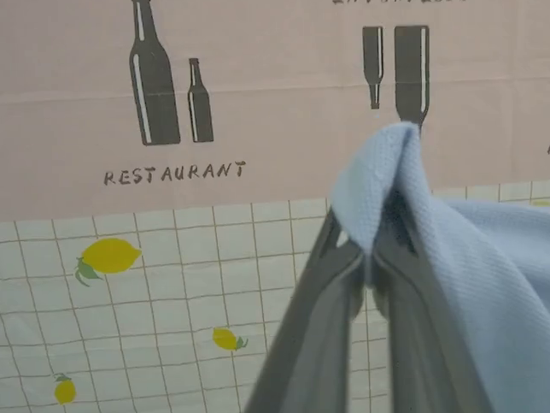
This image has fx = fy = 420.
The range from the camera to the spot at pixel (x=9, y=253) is 57 cm.
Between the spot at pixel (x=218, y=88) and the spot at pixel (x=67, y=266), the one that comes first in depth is the spot at pixel (x=218, y=88).
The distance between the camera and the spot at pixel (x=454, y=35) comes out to 46 cm.
